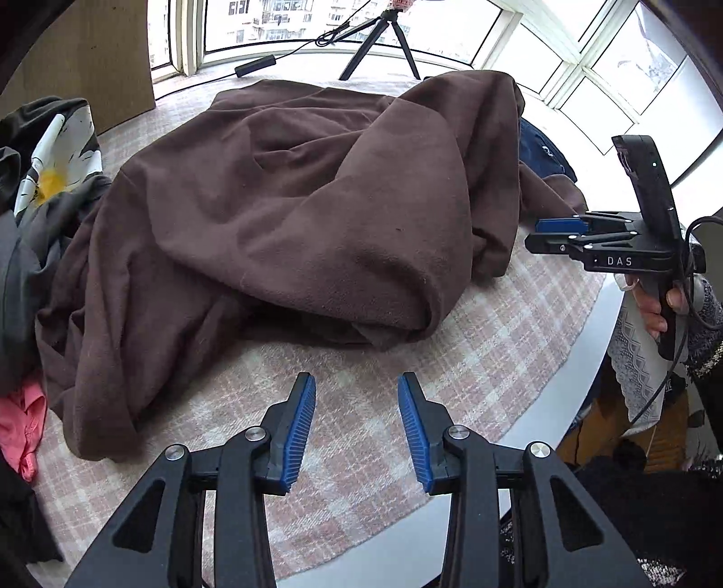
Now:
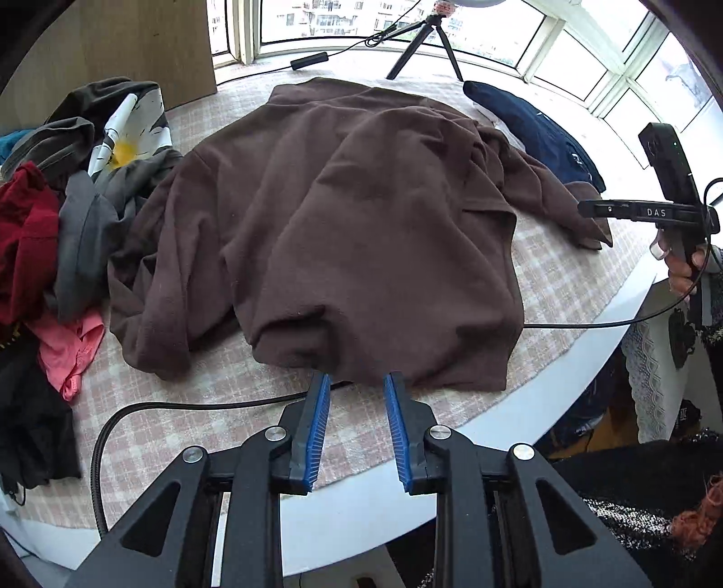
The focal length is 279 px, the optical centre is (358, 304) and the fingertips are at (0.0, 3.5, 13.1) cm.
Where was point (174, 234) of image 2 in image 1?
[100, 284]
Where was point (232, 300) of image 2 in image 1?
[175, 354]
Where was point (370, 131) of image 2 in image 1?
[323, 133]
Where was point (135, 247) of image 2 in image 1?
[62, 300]
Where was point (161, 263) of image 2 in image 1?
[89, 322]
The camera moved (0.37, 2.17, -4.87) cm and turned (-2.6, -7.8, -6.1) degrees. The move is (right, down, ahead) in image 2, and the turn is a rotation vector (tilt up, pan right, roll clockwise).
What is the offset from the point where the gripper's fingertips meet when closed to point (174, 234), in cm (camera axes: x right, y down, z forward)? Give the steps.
In image 1: (100, 284)
Lens distortion: too large to triangulate
Depth by eye ≈ 20.0 cm
Right of the camera ≈ -16.2 cm
Down from the camera ≈ -6.1 cm
From the fingertips = (right, down, depth) - fingertips = (-16.2, -6.1, 20.0) - (0.0, 3.5, 13.1) = (-16.2, -9.6, 6.9) cm
Between the fingers? no
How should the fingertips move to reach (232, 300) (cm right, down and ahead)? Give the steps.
In image 1: (175, 354)
Lens distortion: too large to triangulate
Depth by eye ≈ 20.8 cm
Right of the camera ≈ -10.1 cm
Down from the camera ≈ -0.4 cm
From the fingertips = (right, down, depth) - fingertips = (-10.1, -0.4, 20.8) - (0.0, 3.5, 13.1) = (-10.1, -3.9, 7.7) cm
Between the fingers? no
